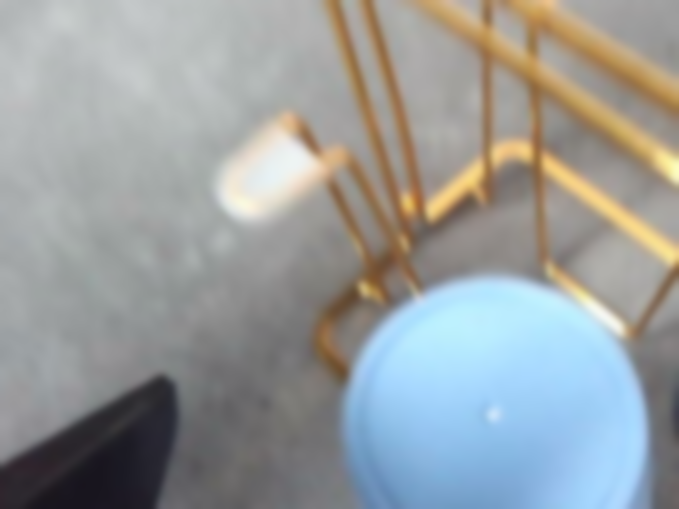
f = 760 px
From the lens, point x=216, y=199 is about 14.1 inches away.
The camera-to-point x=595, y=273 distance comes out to 11.7 inches.
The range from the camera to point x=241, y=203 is 7.0 inches.
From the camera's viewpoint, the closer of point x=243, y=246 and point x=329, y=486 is point x=329, y=486.
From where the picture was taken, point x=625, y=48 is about 13.3 inches away.
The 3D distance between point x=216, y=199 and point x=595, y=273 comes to 6.8 inches.
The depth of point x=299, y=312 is 12.7 inches.
